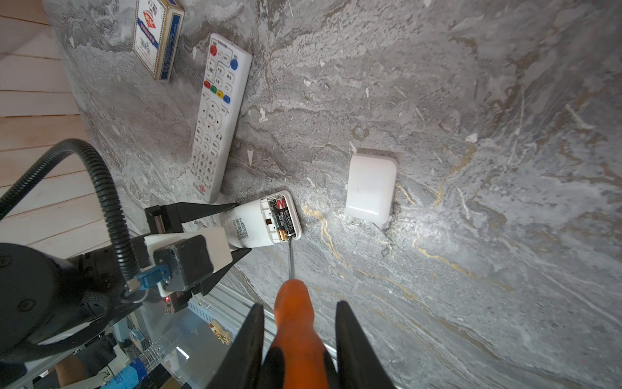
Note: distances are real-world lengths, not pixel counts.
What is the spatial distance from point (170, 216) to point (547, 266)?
30.4 centimetres

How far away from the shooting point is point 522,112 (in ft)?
0.420

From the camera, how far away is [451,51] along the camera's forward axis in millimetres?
137

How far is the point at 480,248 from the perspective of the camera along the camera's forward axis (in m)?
0.160

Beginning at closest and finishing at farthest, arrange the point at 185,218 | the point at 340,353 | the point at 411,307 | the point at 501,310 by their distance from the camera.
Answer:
the point at 340,353
the point at 501,310
the point at 411,307
the point at 185,218

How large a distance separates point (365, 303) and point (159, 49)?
0.363 metres

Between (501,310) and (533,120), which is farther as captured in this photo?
(501,310)

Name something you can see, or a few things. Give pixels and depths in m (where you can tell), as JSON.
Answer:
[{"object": "screwdriver", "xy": [292, 289]}, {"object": "loose white battery cover", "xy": [370, 185], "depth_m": 0.178}, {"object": "worktop", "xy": [471, 100], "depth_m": 0.138}]

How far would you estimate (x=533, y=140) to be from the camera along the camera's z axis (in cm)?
12.9

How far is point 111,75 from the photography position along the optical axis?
382 millimetres

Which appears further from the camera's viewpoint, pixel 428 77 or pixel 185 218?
pixel 185 218

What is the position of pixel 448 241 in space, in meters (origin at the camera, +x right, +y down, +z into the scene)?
(0.119, 0.037, 0.170)

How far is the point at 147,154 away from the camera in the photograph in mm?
396

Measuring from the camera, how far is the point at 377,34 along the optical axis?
6.09 inches

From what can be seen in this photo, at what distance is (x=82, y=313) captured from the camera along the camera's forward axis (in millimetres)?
183

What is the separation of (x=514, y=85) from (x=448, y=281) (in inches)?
5.44

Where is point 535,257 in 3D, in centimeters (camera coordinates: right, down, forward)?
(15.9, 4.1, 14.4)

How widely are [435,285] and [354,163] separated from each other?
12.1cm
